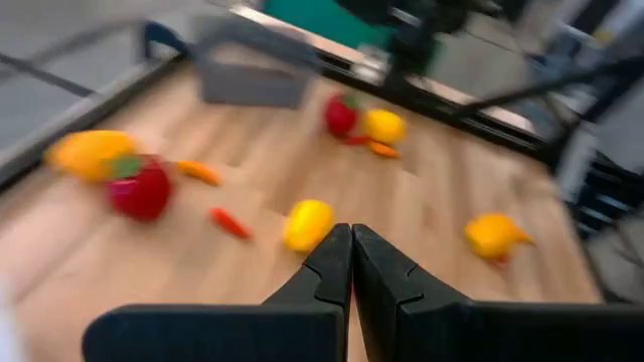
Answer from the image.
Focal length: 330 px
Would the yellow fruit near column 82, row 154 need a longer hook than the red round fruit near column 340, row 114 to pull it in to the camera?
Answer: no
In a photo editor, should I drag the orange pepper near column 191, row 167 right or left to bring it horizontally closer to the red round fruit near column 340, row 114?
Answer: right
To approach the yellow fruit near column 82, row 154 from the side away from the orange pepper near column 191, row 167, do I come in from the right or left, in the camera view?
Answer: left
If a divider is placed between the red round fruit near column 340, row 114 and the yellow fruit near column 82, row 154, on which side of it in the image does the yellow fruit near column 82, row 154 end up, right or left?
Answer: left
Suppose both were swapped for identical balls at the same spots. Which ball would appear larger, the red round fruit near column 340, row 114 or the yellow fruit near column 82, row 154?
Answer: the yellow fruit
